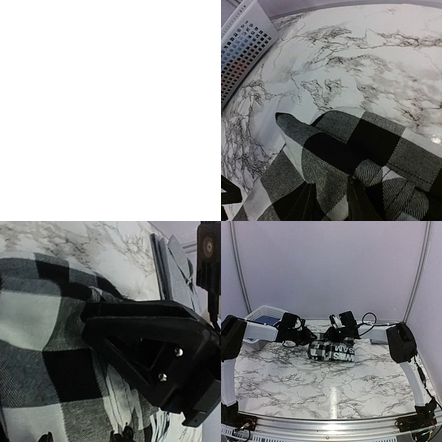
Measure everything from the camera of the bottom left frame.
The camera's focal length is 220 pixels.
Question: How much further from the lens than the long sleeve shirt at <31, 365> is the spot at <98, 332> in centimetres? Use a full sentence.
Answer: Taking the long sleeve shirt at <31, 365> as the reference, the spot at <98, 332> is farther away by 2.5 cm.

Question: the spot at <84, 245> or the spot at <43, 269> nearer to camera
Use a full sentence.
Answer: In the comparison between the spot at <84, 245> and the spot at <43, 269>, the closer to the camera is the spot at <43, 269>.

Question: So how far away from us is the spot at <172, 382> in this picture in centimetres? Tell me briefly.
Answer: The depth of the spot at <172, 382> is 14.5 cm.

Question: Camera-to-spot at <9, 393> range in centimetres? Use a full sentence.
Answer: Relative to the camera, the spot at <9, 393> sits at a depth of 10.0 cm.

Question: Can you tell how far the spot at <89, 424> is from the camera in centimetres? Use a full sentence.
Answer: Looking through the camera, the spot at <89, 424> is about 13.0 cm away.

